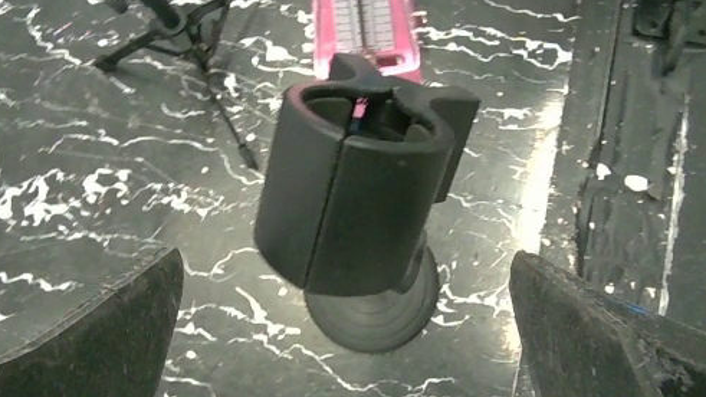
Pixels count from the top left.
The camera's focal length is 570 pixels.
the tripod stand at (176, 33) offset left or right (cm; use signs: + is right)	-13
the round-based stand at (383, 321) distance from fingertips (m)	0.32
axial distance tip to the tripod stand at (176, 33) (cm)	28
